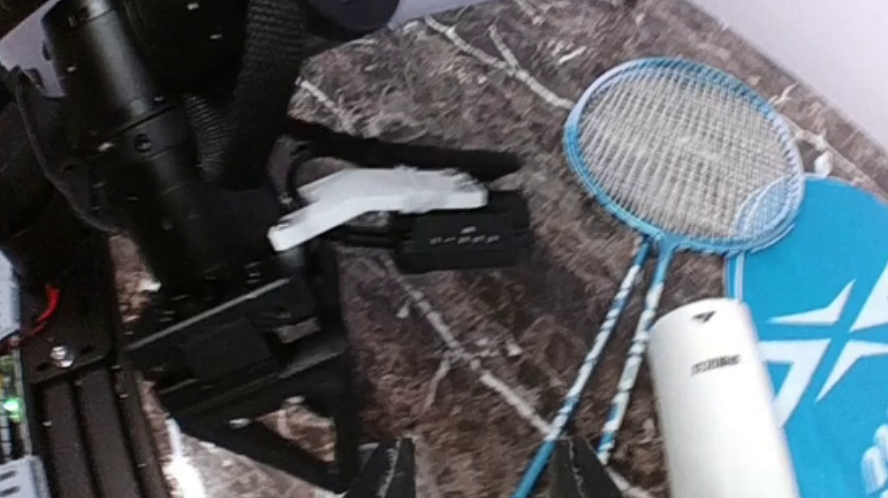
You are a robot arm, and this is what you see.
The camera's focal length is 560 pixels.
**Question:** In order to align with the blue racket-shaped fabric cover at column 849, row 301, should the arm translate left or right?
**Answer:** Right.

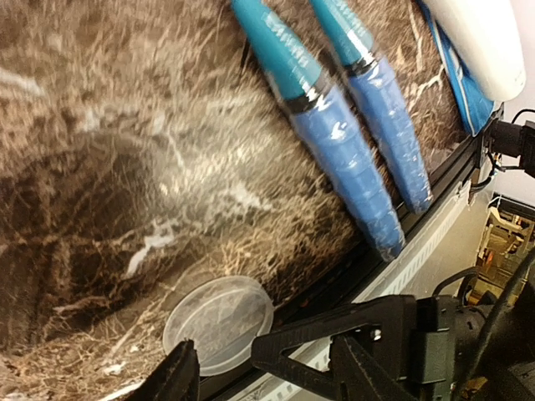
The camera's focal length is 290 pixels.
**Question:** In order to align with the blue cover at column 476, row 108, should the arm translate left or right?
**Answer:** Right.

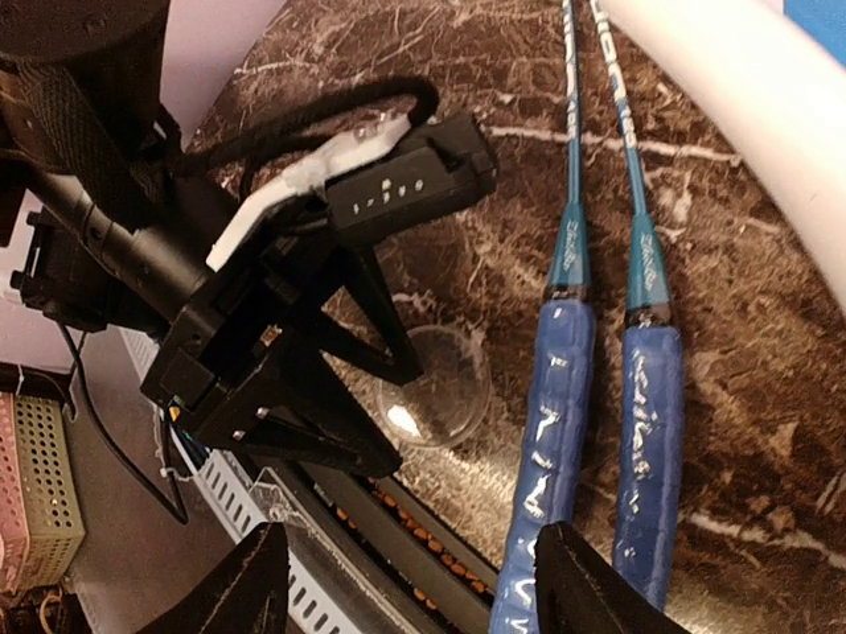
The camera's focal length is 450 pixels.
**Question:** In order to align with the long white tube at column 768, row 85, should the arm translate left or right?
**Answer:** Right.

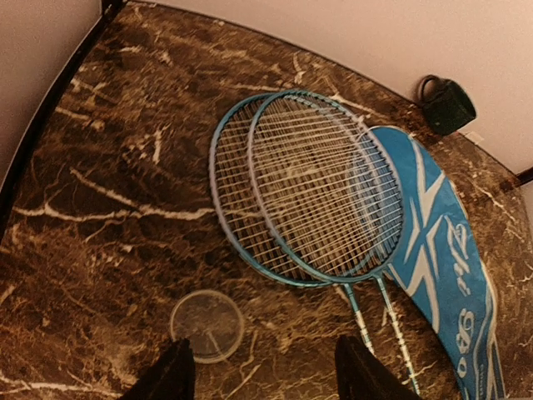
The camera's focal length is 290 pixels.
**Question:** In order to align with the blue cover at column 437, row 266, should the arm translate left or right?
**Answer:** Right.

